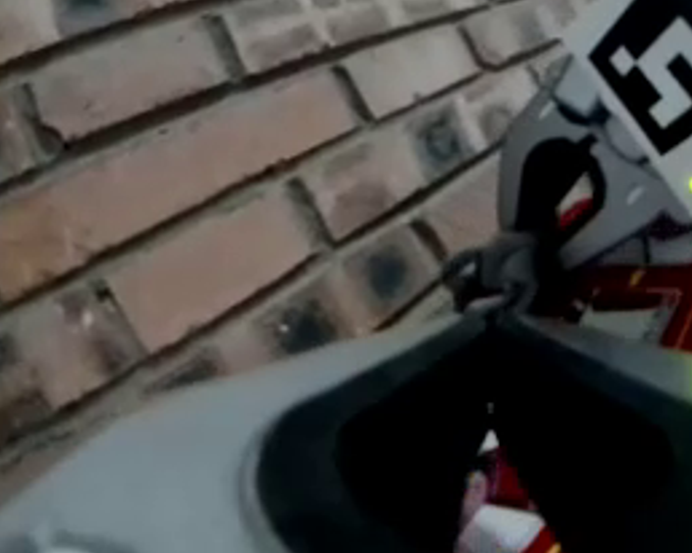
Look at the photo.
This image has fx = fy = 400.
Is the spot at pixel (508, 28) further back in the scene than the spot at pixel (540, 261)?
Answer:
Yes.
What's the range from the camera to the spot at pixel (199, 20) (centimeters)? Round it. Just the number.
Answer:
23
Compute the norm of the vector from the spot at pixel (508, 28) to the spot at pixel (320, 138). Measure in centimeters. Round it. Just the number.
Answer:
22
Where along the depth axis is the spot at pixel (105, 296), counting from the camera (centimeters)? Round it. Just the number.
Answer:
23
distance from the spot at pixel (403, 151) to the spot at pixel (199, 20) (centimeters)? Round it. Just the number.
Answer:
16
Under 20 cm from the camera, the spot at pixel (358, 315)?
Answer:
No.
